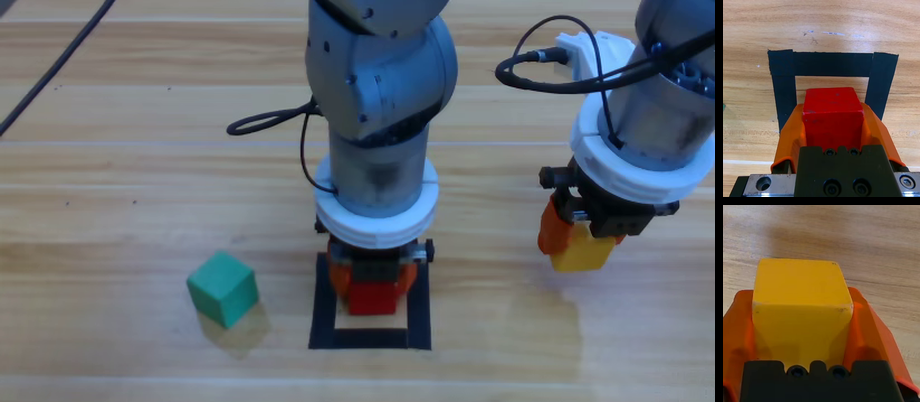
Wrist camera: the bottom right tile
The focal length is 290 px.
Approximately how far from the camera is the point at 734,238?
0.18m

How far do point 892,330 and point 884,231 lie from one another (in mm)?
74

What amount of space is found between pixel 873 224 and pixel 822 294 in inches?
3.16

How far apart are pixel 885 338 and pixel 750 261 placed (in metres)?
0.11

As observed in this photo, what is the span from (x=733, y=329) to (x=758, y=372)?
0.03m

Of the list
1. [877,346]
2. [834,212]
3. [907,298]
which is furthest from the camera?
[907,298]

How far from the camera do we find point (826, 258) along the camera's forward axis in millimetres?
186

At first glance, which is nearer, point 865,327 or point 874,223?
point 865,327

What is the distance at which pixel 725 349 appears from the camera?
99mm

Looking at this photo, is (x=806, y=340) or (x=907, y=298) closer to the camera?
(x=806, y=340)

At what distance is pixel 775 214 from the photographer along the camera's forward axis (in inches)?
6.72

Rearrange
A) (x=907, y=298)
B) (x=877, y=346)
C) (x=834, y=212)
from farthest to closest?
1. (x=907, y=298)
2. (x=834, y=212)
3. (x=877, y=346)

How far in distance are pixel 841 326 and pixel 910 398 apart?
3.6cm

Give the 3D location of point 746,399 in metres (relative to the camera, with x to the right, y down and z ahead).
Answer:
(-0.019, 0.024, 0.072)

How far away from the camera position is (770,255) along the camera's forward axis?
183 millimetres

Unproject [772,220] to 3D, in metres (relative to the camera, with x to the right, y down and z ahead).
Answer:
(-0.030, -0.052, 0.172)

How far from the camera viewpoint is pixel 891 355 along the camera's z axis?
0.340 ft

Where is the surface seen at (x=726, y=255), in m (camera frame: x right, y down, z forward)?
(-0.062, -0.032, 0.181)

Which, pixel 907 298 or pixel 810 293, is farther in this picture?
pixel 907 298

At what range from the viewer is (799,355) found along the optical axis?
0.412ft

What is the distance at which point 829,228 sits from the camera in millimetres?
177

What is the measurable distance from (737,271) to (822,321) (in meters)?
0.10

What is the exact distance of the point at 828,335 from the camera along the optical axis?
0.12m
